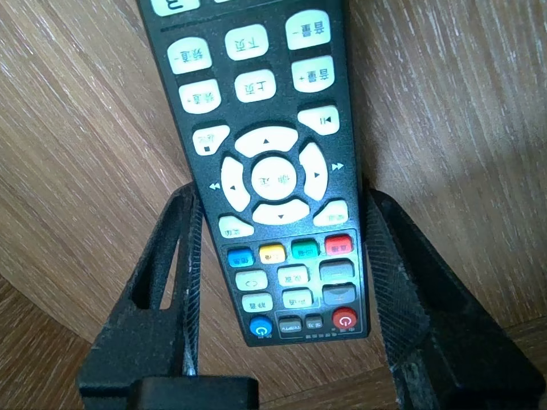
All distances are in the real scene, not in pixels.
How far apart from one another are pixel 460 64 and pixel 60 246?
154 mm

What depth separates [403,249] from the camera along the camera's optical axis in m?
0.089

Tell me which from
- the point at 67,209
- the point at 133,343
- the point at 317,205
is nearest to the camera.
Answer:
the point at 133,343

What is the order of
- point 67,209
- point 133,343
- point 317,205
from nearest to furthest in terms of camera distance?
point 133,343, point 317,205, point 67,209

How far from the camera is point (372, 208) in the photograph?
99 millimetres

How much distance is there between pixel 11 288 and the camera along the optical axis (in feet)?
0.497

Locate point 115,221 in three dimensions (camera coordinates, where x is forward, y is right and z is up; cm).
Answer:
(13.6, -6.0, -0.6)

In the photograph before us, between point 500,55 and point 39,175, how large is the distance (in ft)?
0.506

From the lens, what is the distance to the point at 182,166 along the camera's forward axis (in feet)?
0.408

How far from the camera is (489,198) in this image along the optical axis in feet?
0.425

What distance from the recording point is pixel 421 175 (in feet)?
0.412

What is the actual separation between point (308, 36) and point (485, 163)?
79mm

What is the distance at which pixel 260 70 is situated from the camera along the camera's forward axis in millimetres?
81

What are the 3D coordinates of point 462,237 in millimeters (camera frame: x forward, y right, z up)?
(136, 67, -11)

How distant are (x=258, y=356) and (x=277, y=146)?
4.40 inches

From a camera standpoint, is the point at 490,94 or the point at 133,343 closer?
the point at 133,343

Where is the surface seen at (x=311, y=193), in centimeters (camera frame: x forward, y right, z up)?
(9.6, 0.9, 0.3)

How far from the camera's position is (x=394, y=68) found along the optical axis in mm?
110

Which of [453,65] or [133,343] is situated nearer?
[133,343]

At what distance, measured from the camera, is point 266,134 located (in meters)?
0.088

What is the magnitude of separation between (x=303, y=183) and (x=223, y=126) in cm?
2.5

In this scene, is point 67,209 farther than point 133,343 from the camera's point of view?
Yes

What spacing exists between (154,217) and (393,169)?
0.086m
